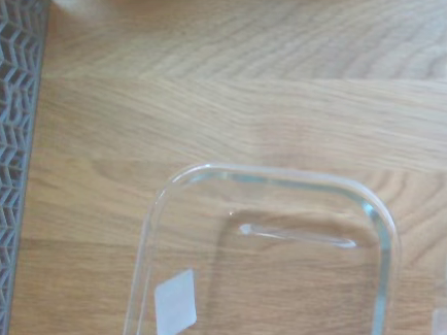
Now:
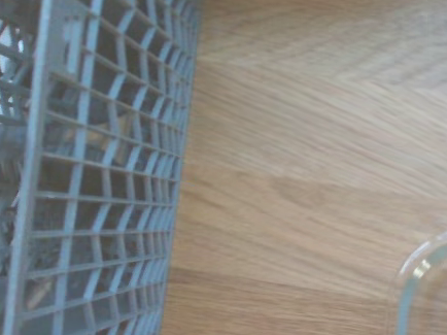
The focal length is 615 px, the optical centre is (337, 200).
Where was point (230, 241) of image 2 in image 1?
[62, 213]
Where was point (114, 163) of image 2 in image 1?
out of view
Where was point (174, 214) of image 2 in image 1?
[22, 196]
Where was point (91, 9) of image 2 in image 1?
out of view
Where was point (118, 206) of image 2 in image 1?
out of view
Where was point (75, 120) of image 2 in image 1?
out of view
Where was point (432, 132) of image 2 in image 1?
[207, 112]
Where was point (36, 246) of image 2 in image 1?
out of view
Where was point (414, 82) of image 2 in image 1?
[193, 75]
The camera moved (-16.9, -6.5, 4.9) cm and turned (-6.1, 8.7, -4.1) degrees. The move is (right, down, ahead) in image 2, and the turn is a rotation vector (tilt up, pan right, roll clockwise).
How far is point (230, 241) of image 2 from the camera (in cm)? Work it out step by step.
In image 1: (62, 213)
Lens distortion: small
Corrected for the turn = (62, 213) rotated by (6.1, -8.7, 4.1) degrees = (-59, 120)
Disparity in x = -59 - 230 = -289 px
Pixels from centre = -59 - 337 = -396 px
Depth = (focal length × move right - pixels from centre × move ahead) / disparity = (615 × (-16.9) - (-396) × 4.9) / (-289) = (-10393.5 - (-1940.4)) / (-289) = -8453.1 / (-289) = 29.2 cm
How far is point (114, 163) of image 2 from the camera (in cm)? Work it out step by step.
In image 1: out of view, so can't triangulate
Depth ≈ 23.4 cm
